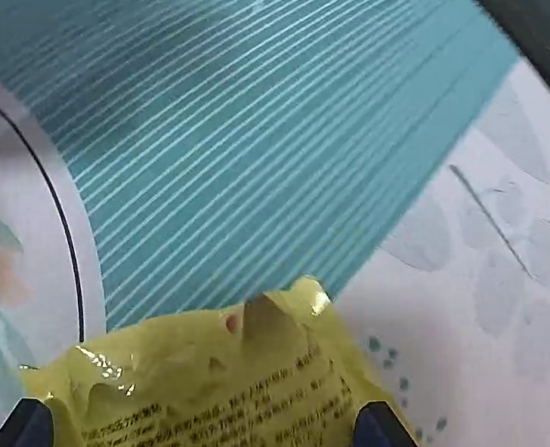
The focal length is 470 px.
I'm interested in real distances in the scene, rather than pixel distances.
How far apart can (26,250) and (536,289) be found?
0.640 feet

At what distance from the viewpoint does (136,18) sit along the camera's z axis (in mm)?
141

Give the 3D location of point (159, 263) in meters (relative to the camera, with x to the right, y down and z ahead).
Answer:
(-0.031, 0.011, 0.124)

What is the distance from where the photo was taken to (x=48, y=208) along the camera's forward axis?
11.8cm

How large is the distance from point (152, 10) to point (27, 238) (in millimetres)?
87

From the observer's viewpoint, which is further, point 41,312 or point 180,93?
point 180,93

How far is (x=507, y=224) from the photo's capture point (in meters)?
0.179

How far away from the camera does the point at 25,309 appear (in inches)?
4.29

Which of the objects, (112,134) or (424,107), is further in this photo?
(424,107)

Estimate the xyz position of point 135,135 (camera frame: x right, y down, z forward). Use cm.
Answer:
(-4.0, -2.6, 13.1)

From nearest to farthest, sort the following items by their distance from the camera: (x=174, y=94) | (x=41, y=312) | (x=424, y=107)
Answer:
(x=41, y=312)
(x=174, y=94)
(x=424, y=107)

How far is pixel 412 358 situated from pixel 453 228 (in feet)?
0.168

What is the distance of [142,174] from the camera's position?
12.9 centimetres

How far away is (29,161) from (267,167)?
0.233 feet

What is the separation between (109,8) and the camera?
0.457 ft

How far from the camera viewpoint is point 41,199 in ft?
0.387

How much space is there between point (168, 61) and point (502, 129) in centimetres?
14.6

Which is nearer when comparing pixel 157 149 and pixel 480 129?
pixel 157 149

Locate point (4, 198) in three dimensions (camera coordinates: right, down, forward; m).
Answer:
(-0.074, -0.009, 0.114)

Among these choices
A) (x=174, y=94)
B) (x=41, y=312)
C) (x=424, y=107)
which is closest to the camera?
(x=41, y=312)

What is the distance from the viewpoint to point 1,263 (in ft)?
0.360

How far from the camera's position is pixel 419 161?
0.166 metres

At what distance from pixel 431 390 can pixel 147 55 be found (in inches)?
5.66
